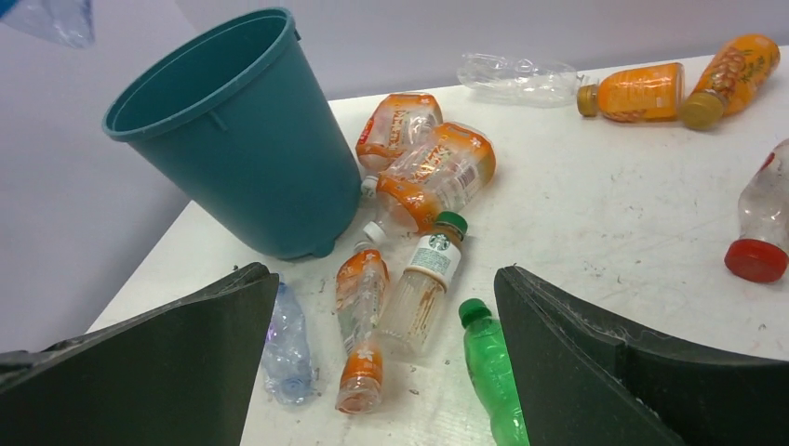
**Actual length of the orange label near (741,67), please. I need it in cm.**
Roughly 8.6 cm

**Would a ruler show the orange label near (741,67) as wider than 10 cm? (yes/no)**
No

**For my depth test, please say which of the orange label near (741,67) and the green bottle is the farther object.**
The orange label

